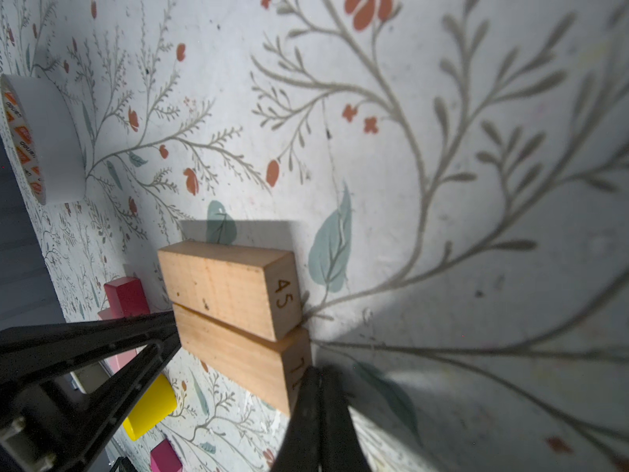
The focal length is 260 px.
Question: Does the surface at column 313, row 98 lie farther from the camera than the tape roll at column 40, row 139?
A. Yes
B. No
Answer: B

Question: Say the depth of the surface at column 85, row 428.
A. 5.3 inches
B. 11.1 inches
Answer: A

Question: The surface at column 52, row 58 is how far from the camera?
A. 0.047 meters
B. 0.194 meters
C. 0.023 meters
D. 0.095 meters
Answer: B

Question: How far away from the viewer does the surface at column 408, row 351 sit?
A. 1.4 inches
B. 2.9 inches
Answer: B

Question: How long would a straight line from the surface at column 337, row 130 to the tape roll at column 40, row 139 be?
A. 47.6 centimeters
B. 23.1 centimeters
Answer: B

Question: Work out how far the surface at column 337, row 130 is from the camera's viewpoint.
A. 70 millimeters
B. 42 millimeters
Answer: A

